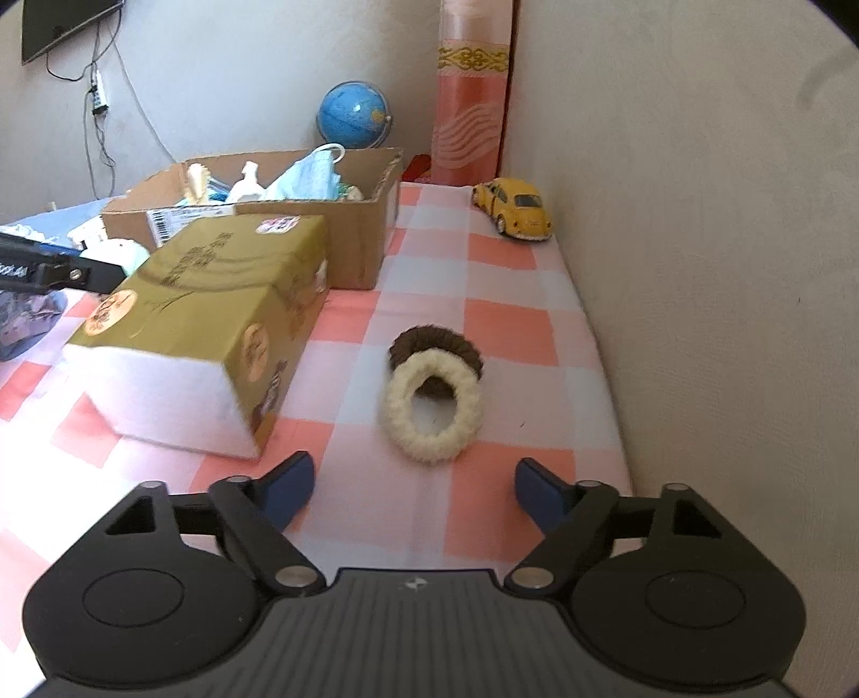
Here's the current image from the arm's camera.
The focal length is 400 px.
Suppose someone at the camera is told the yellow toy car is leftward of the globe. Were they told the truth? -> no
If an editor dragged the two together until they overlapped, respecting occlusion by depth, which of the globe or the cream scrunchie located at (434, 362) would get covered? -> the globe
Looking from the camera, where would a wedge on the yellow toy car stop it from drifting sideways into the globe, left or right? -> left
When rendering a z-buffer whose values increase with distance from the camera, which has the larger value, the yellow toy car or the brown scrunchie located at (422, 337)? -> the yellow toy car
If the two were slid sideways, each keeping its distance from the camera, until they overlapped in the picture, which of the cream scrunchie located at (434, 362) or the yellow toy car would be partly hidden? -> the yellow toy car
